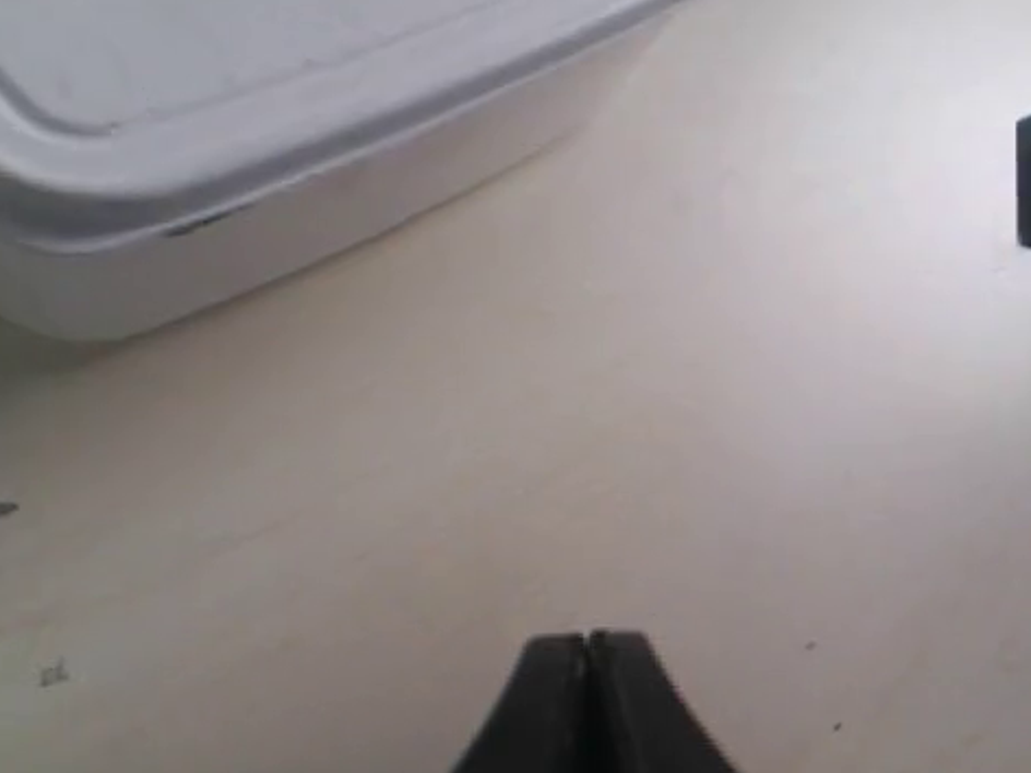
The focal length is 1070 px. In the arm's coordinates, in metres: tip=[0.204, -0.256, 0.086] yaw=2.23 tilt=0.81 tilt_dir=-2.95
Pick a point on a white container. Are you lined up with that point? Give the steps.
White container: pixel (232, 160)
Going straight down, the gripper lands at: (363, 754)
Gap right in the image ≈ -0.042 m
Gap up in the image ≈ 0.082 m
Image right, in the arm's axes = (cos(yaw), sin(yaw)) = (cos(2.23), sin(2.23)) = (-0.612, 0.790)
Image up, in the arm's axes = (-sin(yaw), cos(yaw)) = (-0.790, -0.612)
Move = gap right × image right + gap up × image up = -0.042 × (-0.612, 0.790) + 0.082 × (-0.790, -0.612) = (-0.039, -0.083) m
Goal = tip + move = (0.204, -0.256) + (-0.039, -0.083) = (0.165, -0.339) m
Length of the move = √((-0.039)² + (-0.083)²) = 0.092 m
Lined up (within 0.02 m)? 0.092 ≥ 0.02, so no
